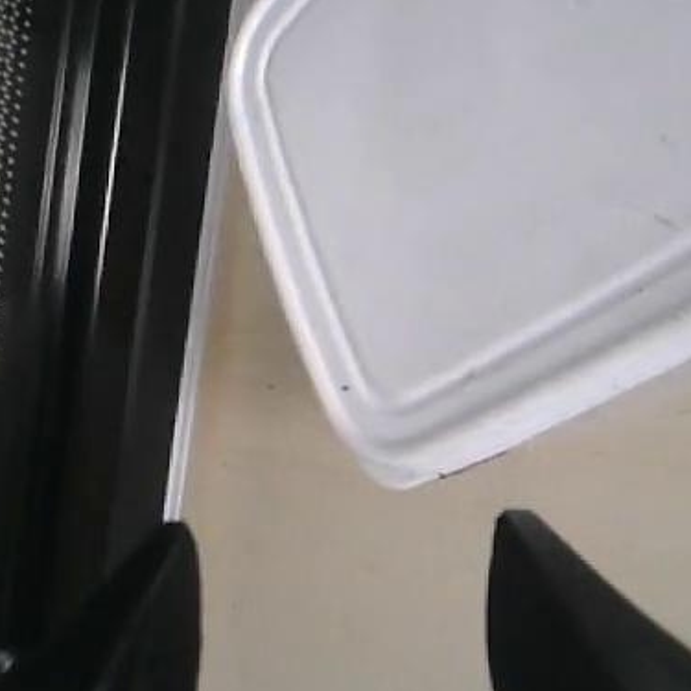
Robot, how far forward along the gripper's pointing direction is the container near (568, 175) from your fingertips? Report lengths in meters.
0.07 m

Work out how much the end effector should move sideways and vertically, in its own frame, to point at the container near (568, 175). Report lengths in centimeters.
4 cm right, then 4 cm up

